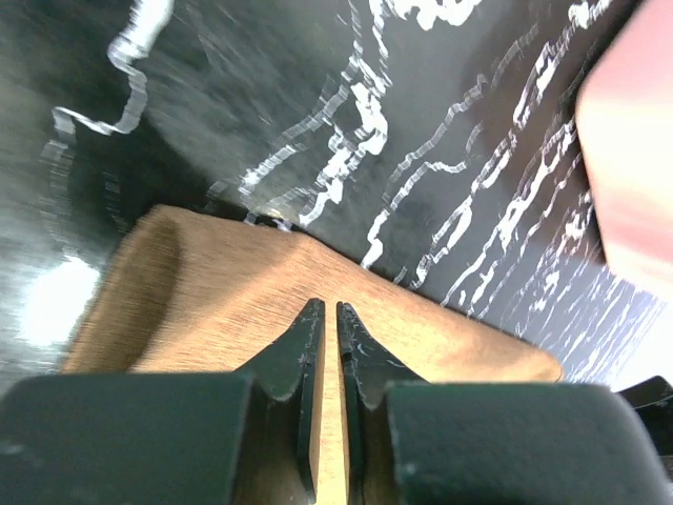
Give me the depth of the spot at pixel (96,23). 4.4 in.
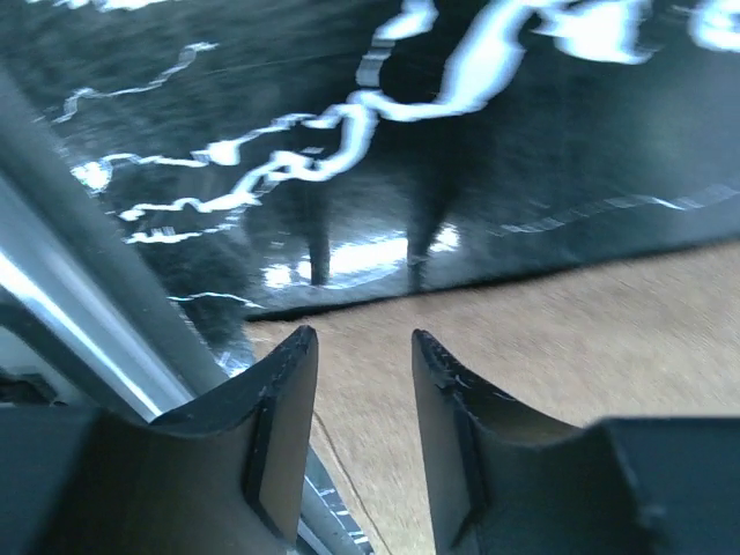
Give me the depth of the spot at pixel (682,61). 4.2 in.
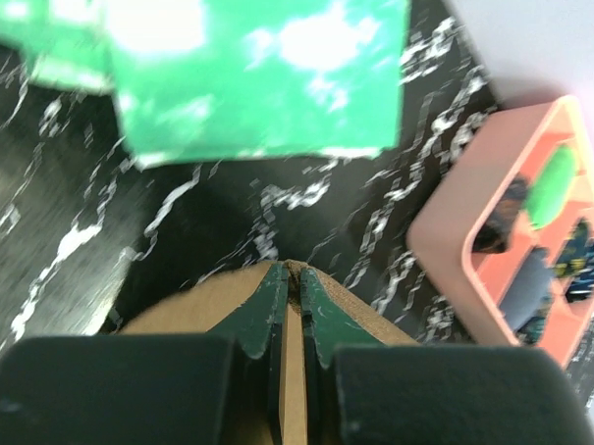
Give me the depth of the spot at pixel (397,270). 16.6 in.
